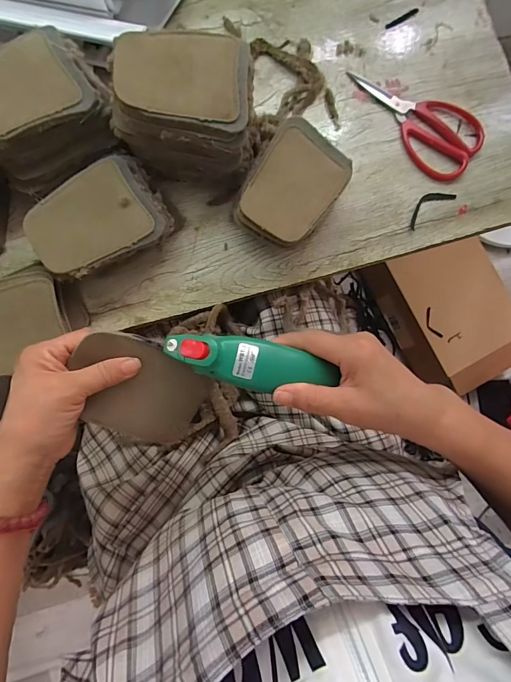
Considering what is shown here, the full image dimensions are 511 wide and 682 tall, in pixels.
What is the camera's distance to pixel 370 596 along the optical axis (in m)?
0.19

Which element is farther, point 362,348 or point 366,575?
point 362,348

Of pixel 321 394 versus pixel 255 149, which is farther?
pixel 255 149

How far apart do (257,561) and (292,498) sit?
0.191ft

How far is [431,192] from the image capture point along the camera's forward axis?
48.8 cm

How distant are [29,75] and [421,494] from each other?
0.51m

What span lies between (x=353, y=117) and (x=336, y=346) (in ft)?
1.21

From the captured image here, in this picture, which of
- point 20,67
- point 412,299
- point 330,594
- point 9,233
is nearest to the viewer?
point 330,594

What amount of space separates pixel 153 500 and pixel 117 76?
0.42 metres

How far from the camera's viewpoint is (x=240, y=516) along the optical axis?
26.4 centimetres

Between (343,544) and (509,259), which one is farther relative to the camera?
(509,259)

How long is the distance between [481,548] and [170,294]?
0.37m

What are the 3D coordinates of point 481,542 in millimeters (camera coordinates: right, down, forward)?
(142, 127, 239)

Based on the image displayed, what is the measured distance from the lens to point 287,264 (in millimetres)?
461

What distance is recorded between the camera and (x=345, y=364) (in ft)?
0.94

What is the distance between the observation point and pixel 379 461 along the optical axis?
326mm

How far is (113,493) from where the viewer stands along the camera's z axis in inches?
16.11

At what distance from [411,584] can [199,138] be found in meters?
0.40

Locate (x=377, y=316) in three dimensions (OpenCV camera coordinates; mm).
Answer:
(331, -66, 1027)

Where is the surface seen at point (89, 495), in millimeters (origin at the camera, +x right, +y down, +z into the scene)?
(-183, 170, 418)

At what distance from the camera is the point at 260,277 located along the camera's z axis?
17.94 inches

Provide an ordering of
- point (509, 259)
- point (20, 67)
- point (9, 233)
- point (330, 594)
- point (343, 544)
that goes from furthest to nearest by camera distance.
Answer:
point (509, 259)
point (9, 233)
point (20, 67)
point (343, 544)
point (330, 594)

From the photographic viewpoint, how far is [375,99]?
1.631ft
